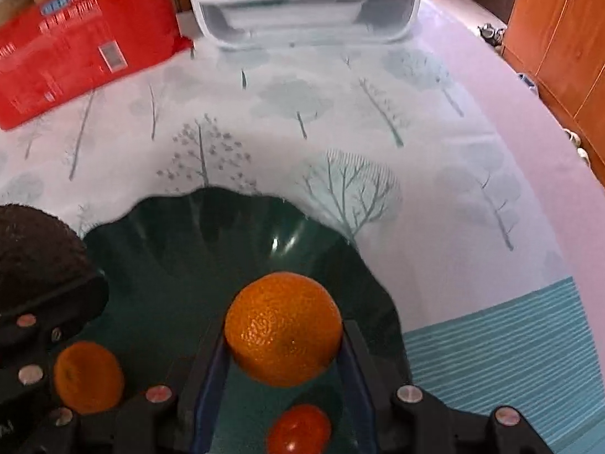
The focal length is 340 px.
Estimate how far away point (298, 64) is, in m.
0.323
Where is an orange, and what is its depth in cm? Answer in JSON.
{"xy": [282, 329], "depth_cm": 10.2}
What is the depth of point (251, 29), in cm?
33.2
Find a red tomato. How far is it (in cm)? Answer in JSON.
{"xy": [298, 438], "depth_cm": 14.2}
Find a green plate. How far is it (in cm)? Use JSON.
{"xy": [175, 261], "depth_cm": 21.3}
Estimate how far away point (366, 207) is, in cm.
23.5
